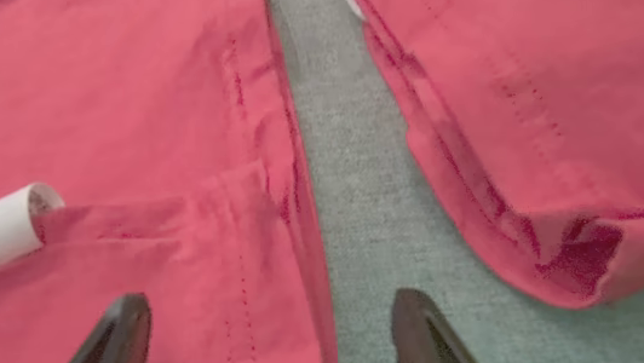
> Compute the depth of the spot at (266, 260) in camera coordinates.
0.131 m
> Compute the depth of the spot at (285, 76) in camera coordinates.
0.185 m
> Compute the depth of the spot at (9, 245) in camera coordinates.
0.126 m
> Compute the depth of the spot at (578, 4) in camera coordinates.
0.144 m
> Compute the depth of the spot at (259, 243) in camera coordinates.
0.133 m
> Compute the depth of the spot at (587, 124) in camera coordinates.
0.130 m
